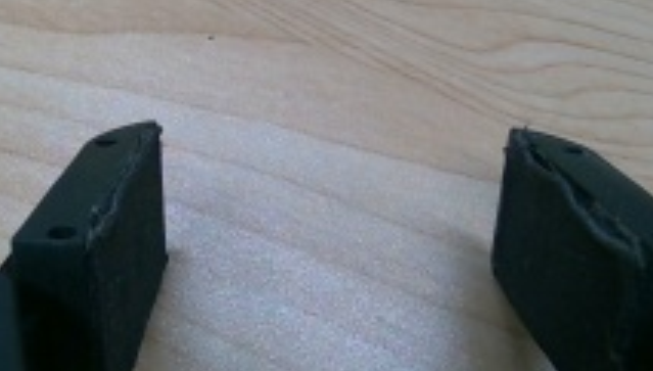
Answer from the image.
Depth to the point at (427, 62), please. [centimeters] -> ~13.6 cm
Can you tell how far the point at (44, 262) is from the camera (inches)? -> ~2.6 in
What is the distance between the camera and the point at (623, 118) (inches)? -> ~5.2 in
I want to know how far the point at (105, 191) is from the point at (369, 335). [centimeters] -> ~4.8 cm
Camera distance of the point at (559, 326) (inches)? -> ~3.2 in
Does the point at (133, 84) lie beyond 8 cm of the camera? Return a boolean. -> True
